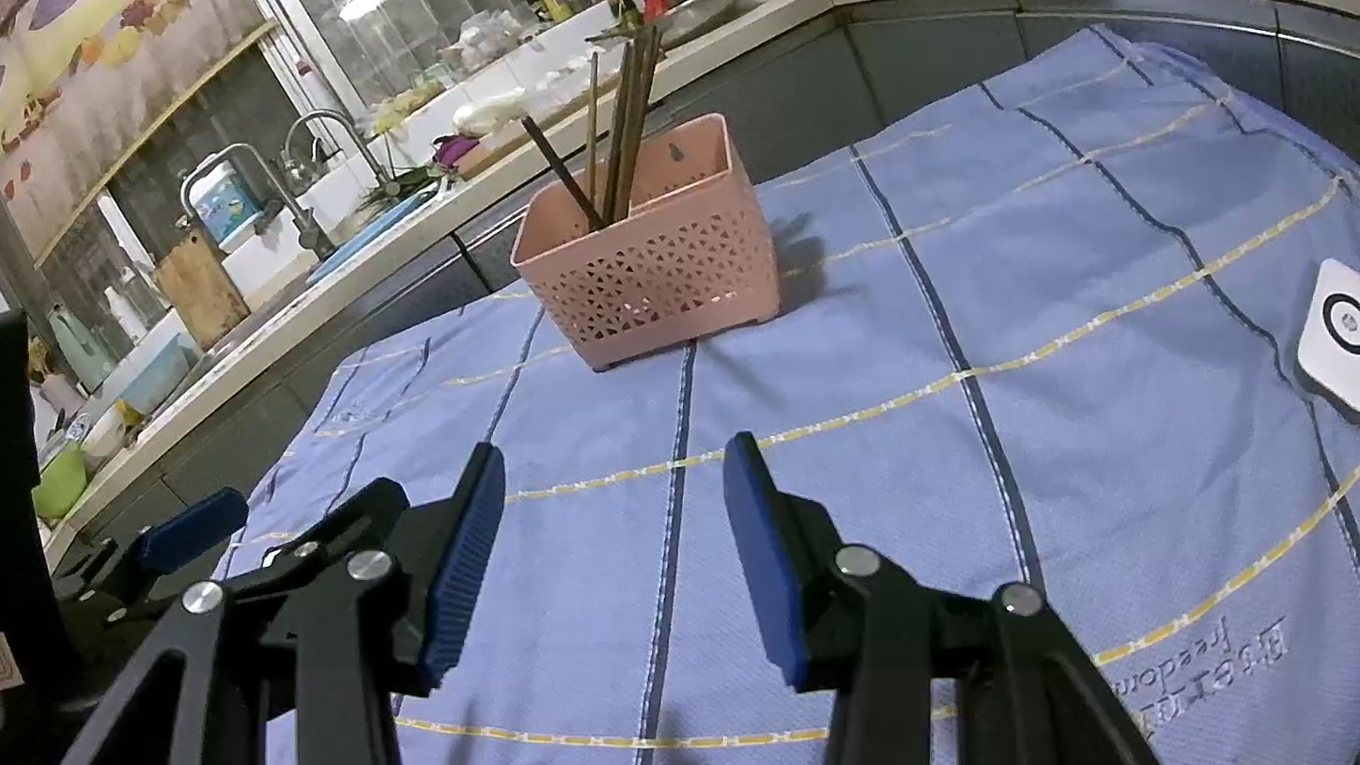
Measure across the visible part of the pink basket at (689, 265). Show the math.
True size ≈ 16.1 cm
Edges: (536, 294), (759, 208)
Apparent size = sqrt((759 - 536)^2 + (294 - 208)^2) = 239 px
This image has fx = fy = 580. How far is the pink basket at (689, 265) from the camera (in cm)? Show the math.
Distance from the camera = focal length * true size / apparent size = 580 * 16.1 / 239 = 39.1 cm
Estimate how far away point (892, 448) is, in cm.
25.0
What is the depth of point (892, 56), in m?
0.81
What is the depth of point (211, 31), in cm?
106.9
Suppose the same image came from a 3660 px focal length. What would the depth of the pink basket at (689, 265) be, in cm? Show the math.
Distance from the camera = focal length * true size / apparent size = 3660 * 16.1 / 239 = 246.6 cm
